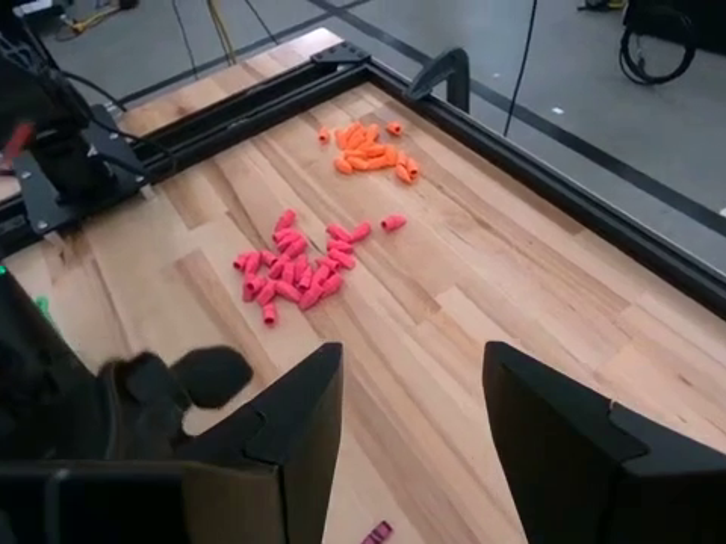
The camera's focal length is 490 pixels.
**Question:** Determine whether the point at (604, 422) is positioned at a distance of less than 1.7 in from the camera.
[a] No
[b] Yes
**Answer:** [a] No

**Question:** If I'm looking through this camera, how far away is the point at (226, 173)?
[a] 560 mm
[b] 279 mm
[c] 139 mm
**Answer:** [a] 560 mm

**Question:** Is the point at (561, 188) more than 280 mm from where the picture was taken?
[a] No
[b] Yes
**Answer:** [b] Yes

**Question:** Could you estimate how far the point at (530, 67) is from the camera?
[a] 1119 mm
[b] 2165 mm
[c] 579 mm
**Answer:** [b] 2165 mm

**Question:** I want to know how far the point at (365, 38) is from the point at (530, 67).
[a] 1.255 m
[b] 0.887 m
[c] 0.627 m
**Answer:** [b] 0.887 m

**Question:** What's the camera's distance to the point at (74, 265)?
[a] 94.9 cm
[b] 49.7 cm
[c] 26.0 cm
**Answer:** [b] 49.7 cm

